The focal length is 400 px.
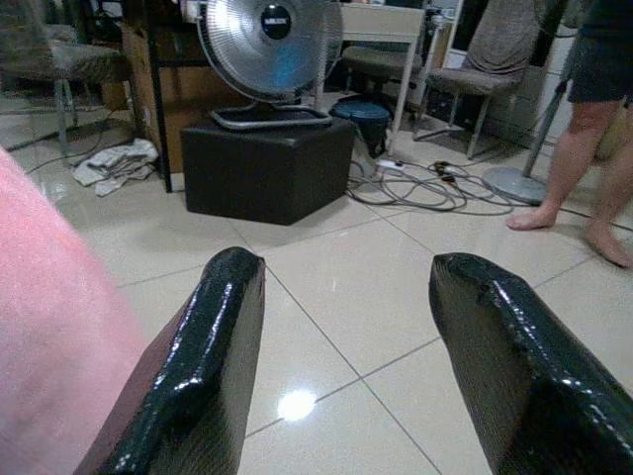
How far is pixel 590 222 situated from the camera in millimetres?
1328

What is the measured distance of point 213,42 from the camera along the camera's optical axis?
111.1cm

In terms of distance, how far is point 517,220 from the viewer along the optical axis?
1.427m

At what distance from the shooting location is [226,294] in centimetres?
7.3

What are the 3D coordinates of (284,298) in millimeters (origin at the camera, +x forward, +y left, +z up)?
(1008, 81, -161)

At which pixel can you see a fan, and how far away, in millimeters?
[269, 45], 1164 millimeters

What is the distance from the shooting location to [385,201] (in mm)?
1502

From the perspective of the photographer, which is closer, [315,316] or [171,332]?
[171,332]

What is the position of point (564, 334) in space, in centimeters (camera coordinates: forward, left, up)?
(6.4, -3.9, -1.6)

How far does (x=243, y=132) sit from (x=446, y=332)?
3.791 ft

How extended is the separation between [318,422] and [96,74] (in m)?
1.486

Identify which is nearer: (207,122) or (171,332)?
(171,332)

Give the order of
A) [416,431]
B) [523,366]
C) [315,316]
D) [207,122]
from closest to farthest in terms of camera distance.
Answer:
[523,366]
[416,431]
[315,316]
[207,122]

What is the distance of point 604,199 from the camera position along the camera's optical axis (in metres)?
1.283

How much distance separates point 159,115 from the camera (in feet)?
4.286

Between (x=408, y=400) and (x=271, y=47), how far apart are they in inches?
39.40

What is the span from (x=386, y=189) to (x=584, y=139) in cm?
67.7

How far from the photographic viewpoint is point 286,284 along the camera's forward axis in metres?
1.050
